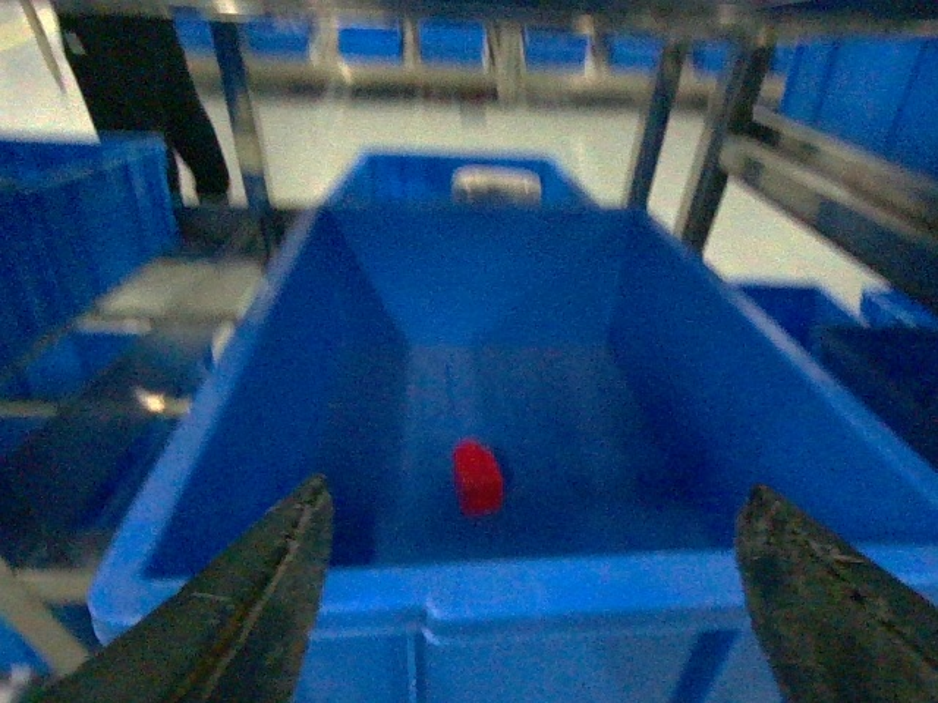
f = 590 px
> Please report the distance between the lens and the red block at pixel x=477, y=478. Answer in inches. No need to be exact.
18 inches.
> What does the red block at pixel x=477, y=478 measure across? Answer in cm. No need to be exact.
4 centimeters.
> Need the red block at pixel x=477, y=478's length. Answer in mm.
62 millimeters.
